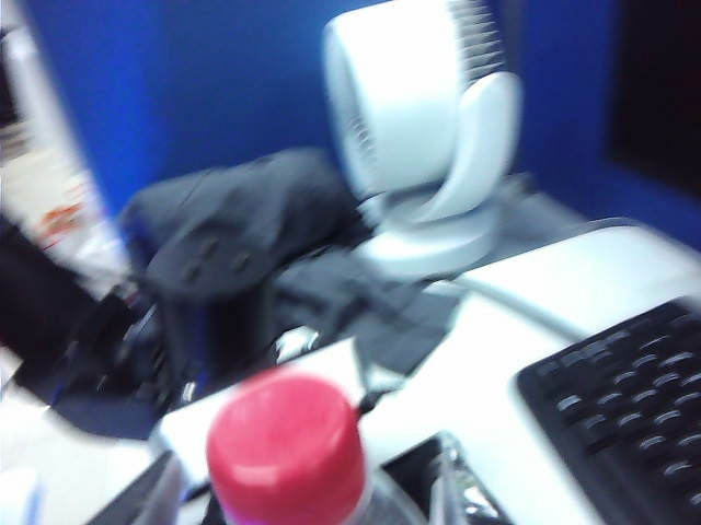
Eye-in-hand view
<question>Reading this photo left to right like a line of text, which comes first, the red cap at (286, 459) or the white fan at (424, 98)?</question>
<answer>The red cap</answer>
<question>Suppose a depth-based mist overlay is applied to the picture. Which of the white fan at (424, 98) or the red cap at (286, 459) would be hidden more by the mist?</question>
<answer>The white fan</answer>
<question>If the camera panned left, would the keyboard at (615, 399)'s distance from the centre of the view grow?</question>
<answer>Yes</answer>
